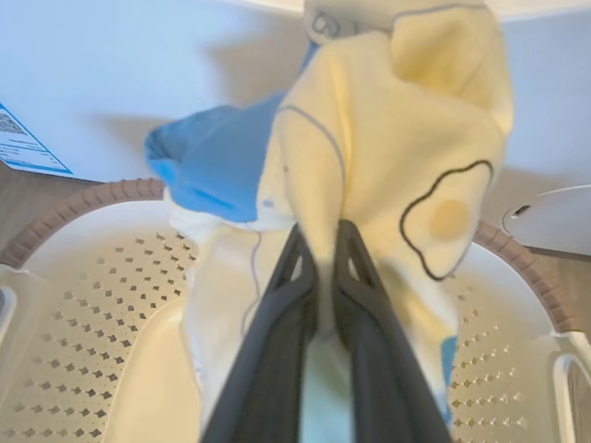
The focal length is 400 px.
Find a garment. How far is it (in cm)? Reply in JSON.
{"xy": [372, 147], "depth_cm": 9.2}
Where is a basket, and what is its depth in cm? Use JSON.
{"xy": [80, 406], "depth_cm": 25.4}
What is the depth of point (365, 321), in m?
0.072
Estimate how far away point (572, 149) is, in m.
0.219
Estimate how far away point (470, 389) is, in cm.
26.0
